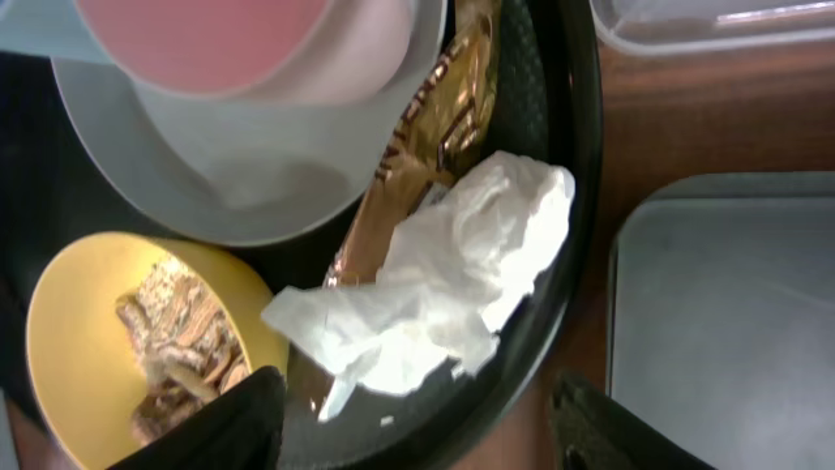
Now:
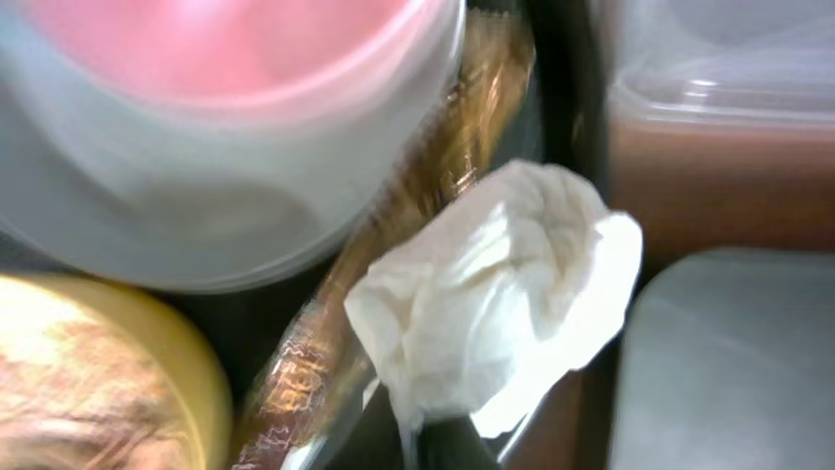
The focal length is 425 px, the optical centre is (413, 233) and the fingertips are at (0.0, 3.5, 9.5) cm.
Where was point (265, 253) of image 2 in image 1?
[312, 214]
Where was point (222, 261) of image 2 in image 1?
[278, 221]
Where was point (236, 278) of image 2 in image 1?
[288, 233]
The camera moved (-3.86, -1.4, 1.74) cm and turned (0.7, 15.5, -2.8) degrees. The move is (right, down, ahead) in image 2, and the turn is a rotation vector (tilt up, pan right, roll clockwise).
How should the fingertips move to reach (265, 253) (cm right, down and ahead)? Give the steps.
Match in image 1: (312, 214)
Lens distortion: small
With the camera's turn undone = (312, 214) rotated by (-0.7, -15.5, 2.8) degrees = (180, 209)
Parallax in x = 180 - 265 = -85 px
Pixels from centre = 180 - 413 = -233 px
Depth = (focal length · move right - pixels from centre · move ahead) / parallax = (425 · (-3.86) - (-233) · 1.74) / (-85) = (-1640.5 - (-405.42)) / (-85) = -1235.08 / (-85) = 14.5 cm
Right of the camera = (x - centre x) · depth / focal length = (265 - 413) · 14.5 / 425 = -5.0 cm
Down from the camera = (y - centre y) · depth / focal length = (253 - 233) · 14.5 / 425 = 0.7 cm
Offset = (right, down, depth) - fingertips = (-5.0, 0.7, 14.5) - (0.0, 3.5, 9.5) = (-5.0, -2.8, 5.0) cm
Would closing now pinch that exact spot? no
